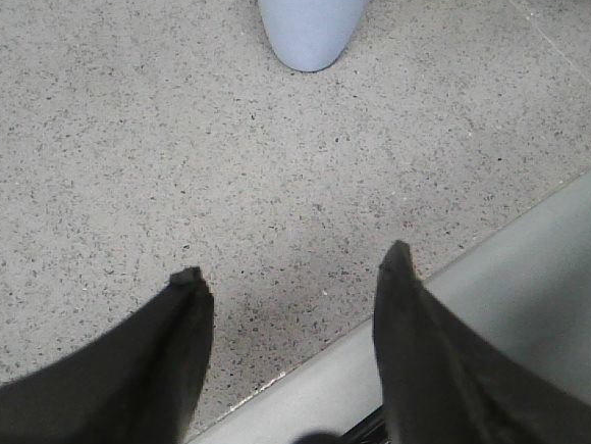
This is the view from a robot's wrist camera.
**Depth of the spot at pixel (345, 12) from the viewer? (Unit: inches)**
approximately 11.8 in

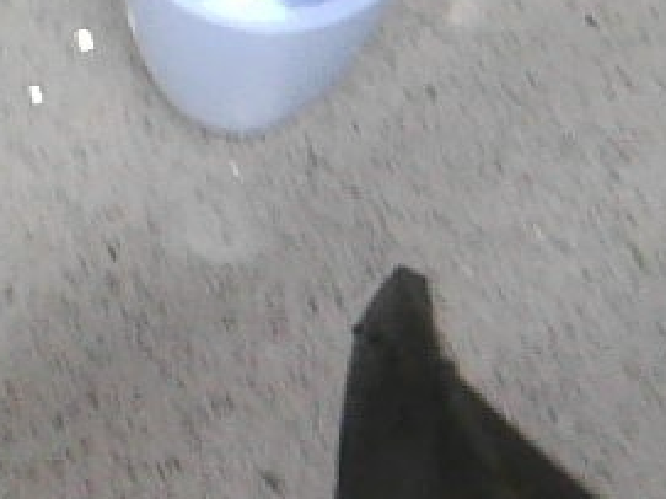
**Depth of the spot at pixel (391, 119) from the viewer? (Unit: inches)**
approximately 15.1 in

